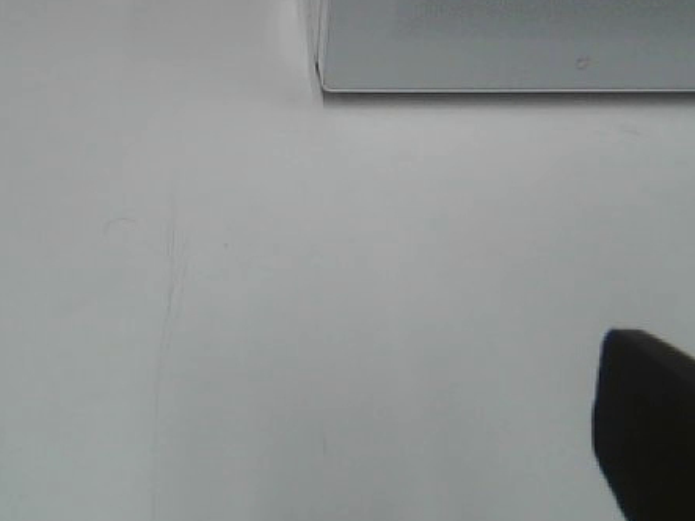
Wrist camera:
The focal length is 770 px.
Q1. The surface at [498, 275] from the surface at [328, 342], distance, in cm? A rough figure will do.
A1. ~11 cm

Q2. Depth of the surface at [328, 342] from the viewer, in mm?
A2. Approximately 419 mm.

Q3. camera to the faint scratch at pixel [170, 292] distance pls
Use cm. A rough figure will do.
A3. Around 43 cm.

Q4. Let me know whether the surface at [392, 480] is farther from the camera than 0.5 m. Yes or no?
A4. No.

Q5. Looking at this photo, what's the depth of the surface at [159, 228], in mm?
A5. Close to 460 mm.

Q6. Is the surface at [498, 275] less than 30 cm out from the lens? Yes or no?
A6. No.

